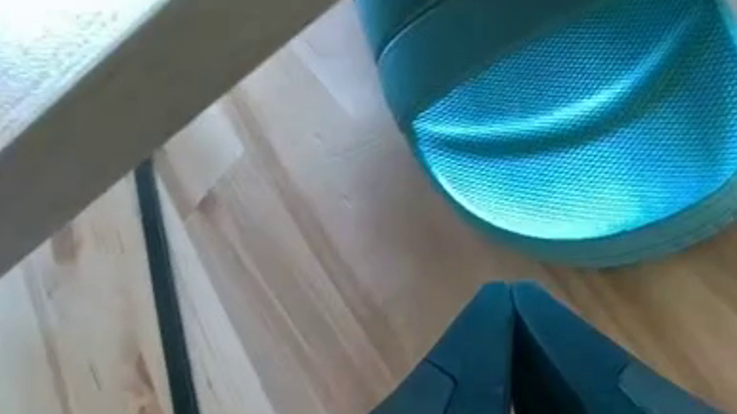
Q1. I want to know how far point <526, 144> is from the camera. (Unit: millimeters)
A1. 166

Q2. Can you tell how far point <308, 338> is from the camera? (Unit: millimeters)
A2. 224

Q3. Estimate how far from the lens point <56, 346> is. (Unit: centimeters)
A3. 30.7

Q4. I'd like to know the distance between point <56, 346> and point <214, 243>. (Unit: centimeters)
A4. 10.1

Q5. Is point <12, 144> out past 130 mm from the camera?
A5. nope

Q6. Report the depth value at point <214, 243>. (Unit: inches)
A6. 10.6

